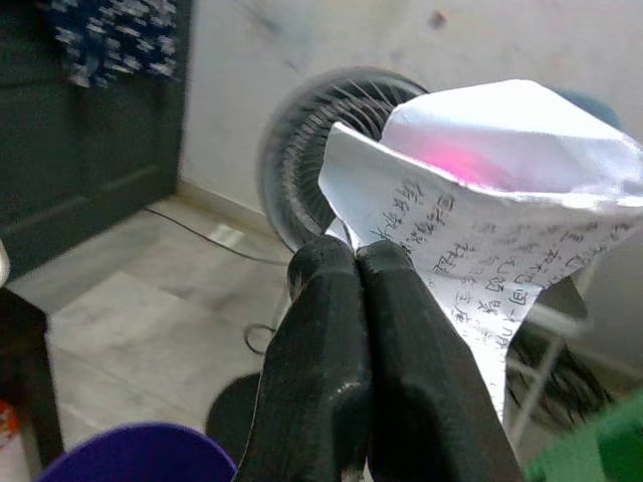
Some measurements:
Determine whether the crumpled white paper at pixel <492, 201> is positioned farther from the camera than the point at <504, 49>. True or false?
False.

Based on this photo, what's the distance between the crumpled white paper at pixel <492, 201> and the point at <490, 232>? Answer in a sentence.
The segment joining the crumpled white paper at pixel <492, 201> and the point at <490, 232> has a length of 1.1 centimetres.

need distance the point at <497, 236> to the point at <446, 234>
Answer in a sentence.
From the point at <497, 236> to the point at <446, 234> it is 1.3 centimetres.

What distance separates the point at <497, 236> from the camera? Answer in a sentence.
The estimated depth of the point at <497, 236> from the camera is 10.7 centimetres.

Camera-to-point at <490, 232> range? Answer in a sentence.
Along the camera's viewing axis, the point at <490, 232> is 10.6 centimetres out.

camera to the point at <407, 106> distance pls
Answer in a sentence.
From where the picture was taken, the point at <407, 106> is about 11.5 centimetres away.

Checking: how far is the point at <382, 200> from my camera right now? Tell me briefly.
The depth of the point at <382, 200> is 10.9 centimetres.

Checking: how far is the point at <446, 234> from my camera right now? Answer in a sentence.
The range from the camera to the point at <446, 234> is 11.0 centimetres.

